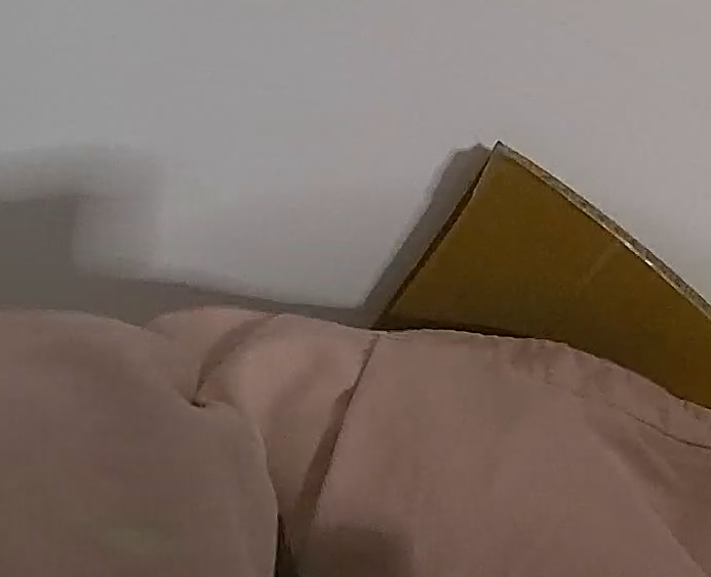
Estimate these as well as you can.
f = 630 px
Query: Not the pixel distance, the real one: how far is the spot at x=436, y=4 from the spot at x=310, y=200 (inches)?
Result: Around 3.8 inches, point to point.
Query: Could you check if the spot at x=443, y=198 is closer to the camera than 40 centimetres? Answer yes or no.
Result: Yes
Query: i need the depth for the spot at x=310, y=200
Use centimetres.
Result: 25.7 centimetres.
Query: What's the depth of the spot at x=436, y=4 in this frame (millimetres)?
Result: Maybe 201 millimetres.
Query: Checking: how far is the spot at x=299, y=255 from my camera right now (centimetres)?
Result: Estimated at 27.3 centimetres.
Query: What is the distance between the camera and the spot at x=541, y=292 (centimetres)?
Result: About 23.2 centimetres.
